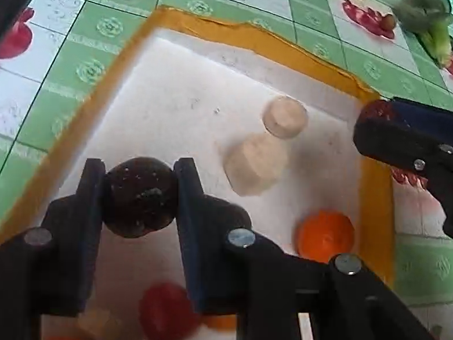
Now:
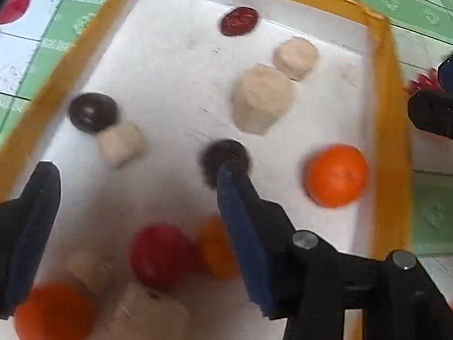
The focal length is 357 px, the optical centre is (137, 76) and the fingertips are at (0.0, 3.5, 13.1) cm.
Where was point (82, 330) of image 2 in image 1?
out of view
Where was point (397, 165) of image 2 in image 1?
[379, 229]
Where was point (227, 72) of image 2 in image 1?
[227, 134]
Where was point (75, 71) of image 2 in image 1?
[84, 122]
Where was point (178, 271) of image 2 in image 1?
[186, 326]
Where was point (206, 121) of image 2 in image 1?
[206, 181]
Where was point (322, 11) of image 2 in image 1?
[316, 80]
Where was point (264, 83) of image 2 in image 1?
[262, 151]
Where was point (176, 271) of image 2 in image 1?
[184, 326]
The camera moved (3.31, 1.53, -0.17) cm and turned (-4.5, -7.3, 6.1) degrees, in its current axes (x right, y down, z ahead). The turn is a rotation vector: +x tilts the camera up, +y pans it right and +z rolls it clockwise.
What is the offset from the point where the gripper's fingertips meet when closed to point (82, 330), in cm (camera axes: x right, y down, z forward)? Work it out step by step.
In image 1: out of view, so can't triangulate
Depth by eye ≈ 11.9 cm
Right of the camera ≈ -2.2 cm
Down from the camera ≈ 10.5 cm
From the fingertips = (right, down, depth) - fingertips = (-2.2, 10.5, 11.9) - (0.0, 3.5, 13.1) = (-2.2, 7.0, -1.2) cm
Between the fingers? no
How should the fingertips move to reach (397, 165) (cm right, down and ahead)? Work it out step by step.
In image 1: (379, 229)
Lens distortion: too large to triangulate
Depth by eye ≈ 14.9 cm
Right of the camera ≈ 13.9 cm
Down from the camera ≈ 4.7 cm
From the fingertips = (right, down, depth) - fingertips = (13.9, 4.7, 14.9) - (0.0, 3.5, 13.1) = (13.9, 1.2, 1.8) cm
Between the fingers? no
